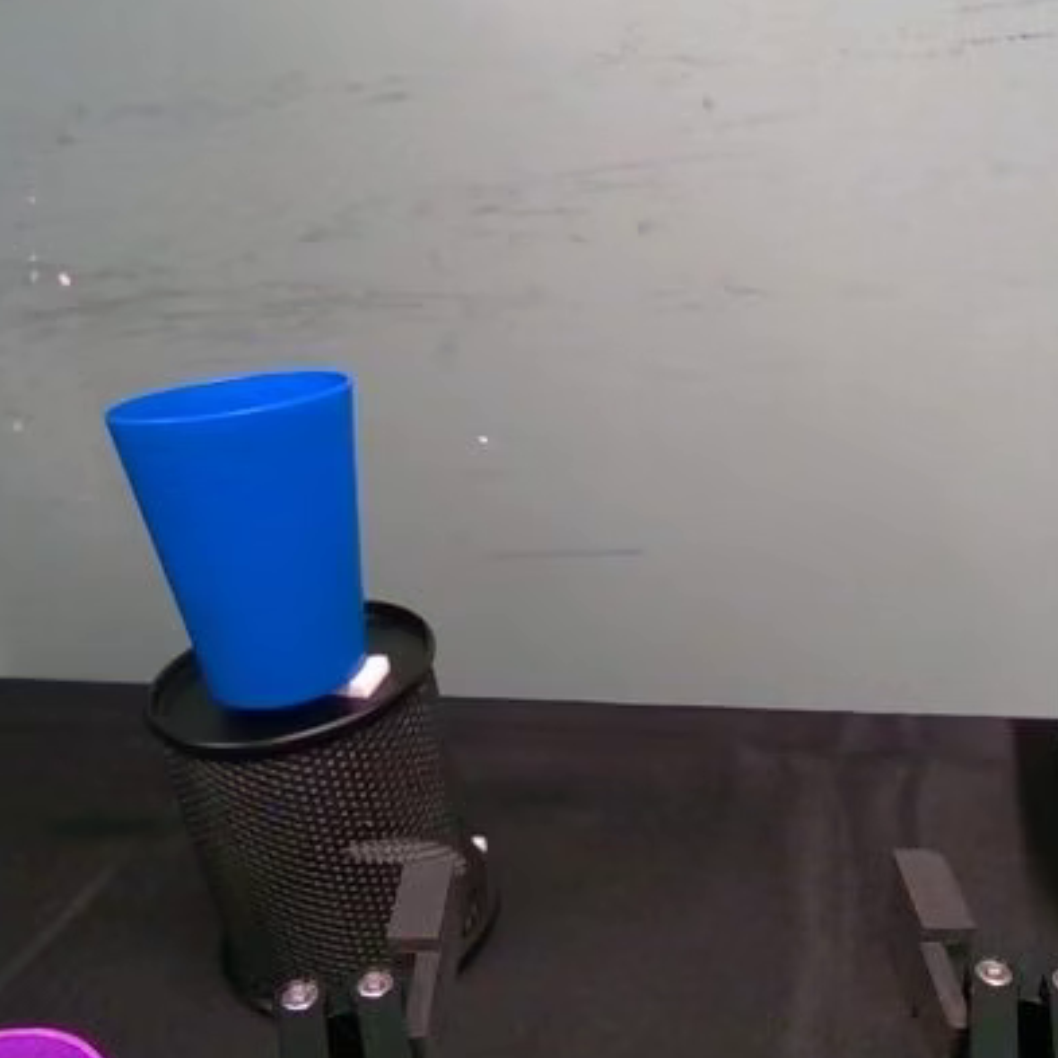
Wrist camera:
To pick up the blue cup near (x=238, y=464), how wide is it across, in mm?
50 mm.
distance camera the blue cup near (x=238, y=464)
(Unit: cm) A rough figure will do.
25 cm.
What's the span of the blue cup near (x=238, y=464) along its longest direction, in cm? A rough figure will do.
9 cm.
